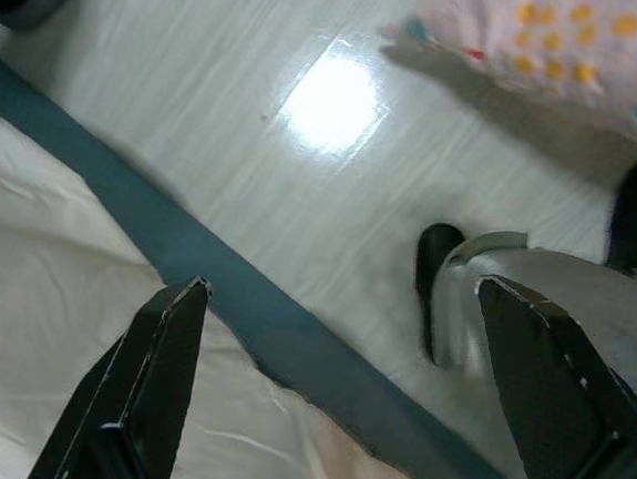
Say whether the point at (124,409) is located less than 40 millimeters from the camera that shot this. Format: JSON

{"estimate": false}

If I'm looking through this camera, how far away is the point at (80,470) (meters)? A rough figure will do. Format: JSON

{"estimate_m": 0.06}

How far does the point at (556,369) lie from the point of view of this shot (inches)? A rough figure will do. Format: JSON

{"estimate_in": 3}

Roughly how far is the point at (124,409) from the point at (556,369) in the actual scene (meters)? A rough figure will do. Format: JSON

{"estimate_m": 0.07}

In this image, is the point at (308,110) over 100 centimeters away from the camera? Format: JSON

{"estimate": false}

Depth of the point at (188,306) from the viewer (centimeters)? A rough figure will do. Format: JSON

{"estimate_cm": 10}

